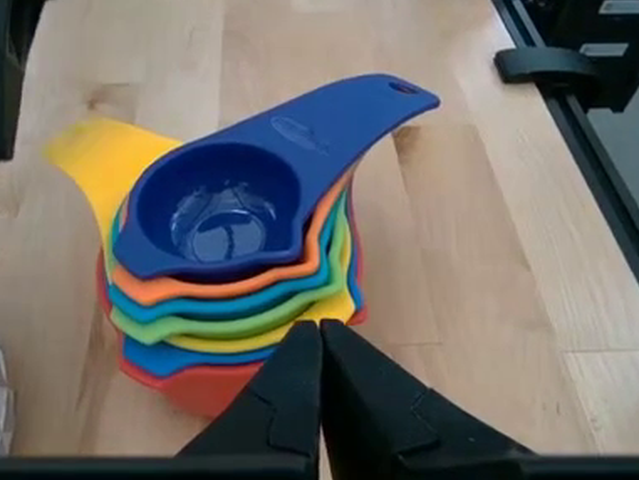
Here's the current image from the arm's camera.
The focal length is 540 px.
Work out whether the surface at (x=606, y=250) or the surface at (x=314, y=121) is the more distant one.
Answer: the surface at (x=606, y=250)
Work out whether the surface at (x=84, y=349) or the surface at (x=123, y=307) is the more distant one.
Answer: the surface at (x=84, y=349)
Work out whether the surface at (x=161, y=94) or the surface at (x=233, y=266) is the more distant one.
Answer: the surface at (x=161, y=94)
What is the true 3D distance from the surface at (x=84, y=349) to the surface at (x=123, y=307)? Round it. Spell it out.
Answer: seven centimetres
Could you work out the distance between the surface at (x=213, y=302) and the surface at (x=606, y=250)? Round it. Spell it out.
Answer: nineteen centimetres
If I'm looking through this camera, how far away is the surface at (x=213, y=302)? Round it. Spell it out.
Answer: fourteen centimetres
